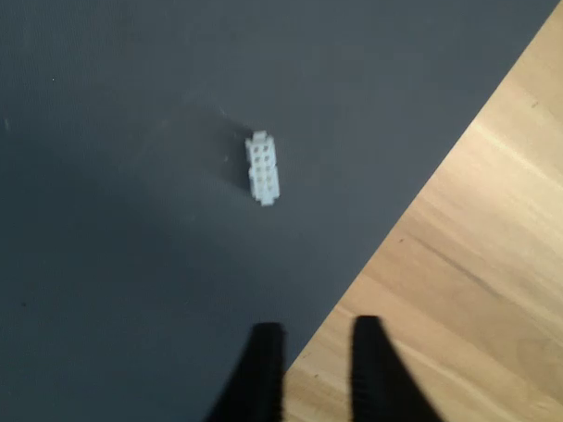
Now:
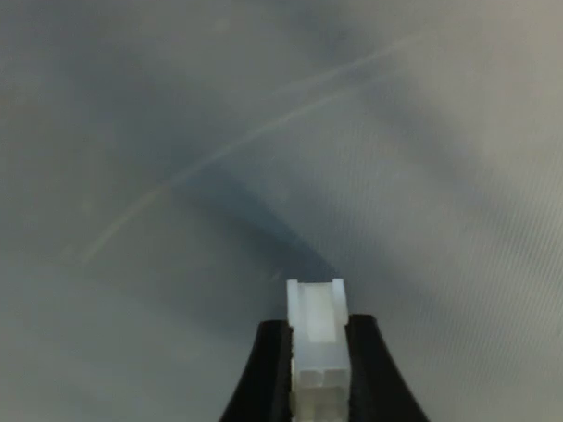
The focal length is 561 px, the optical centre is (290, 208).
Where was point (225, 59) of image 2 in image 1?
[189, 50]
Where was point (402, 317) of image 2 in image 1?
[294, 170]
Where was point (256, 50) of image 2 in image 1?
[202, 43]
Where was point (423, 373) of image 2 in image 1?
[313, 204]
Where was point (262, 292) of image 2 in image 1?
[223, 170]
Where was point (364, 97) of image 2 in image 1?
[250, 57]
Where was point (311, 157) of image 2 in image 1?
[233, 89]
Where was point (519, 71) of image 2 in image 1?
[308, 36]
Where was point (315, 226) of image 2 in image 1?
[242, 125]
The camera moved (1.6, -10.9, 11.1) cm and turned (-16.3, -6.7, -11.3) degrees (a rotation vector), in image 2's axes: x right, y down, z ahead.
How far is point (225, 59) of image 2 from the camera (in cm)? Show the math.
Same point in image 1: (189, 50)
Lens distortion: small
Without the rotation = (189, 50) rotated by (16.3, 6.7, 11.3) degrees = (300, -152)
Parallax in y = -152 - 59 = -211 px
Pixels from centre = -152 - 208 = -360 px
Depth = (focal length × move down - pixels from centre × move ahead) / parallax = (561 × (-10.9) - (-360) × 11.1) / (-211) = (-6114.9 - (-3996)) / (-211) = -2118.9 / (-211) = 10.0 cm
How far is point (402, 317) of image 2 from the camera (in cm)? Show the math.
Same point in image 1: (294, 170)
Lens distortion: small
Without the rotation = (294, 170) rotated by (16.3, 6.7, 11.3) degrees = (387, 10)
Parallax in y = 10 - 317 = -307 px
Pixels from centre = 10 - 208 = -198 px
Depth = (focal length × move down - pixels from centre × move ahead) / parallax = (561 × (-10.9) - (-198) × 11.1) / (-307) = (-6114.9 - (-2197.8)) / (-307) = -3917.1 / (-307) = 12.8 cm
